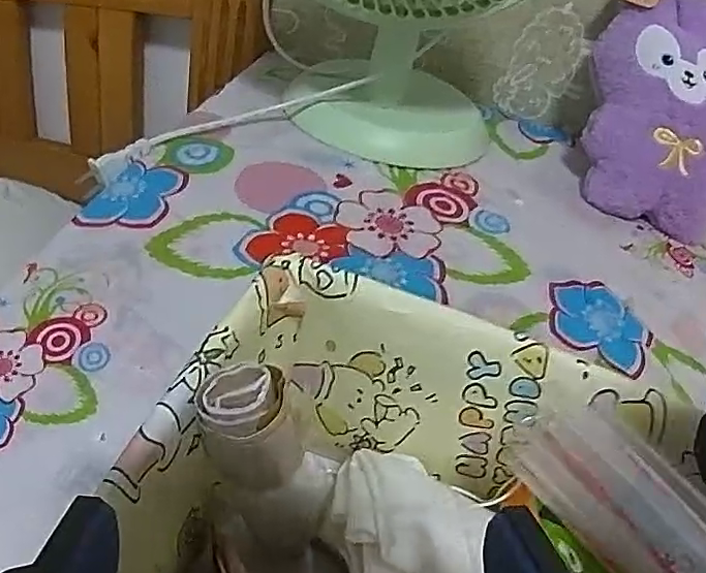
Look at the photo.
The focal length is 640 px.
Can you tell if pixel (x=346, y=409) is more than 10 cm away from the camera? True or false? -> True.
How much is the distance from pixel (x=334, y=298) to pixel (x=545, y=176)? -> 37.0 cm.
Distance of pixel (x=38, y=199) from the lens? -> 48.8 cm.
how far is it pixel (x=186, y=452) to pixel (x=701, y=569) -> 14.1 cm.
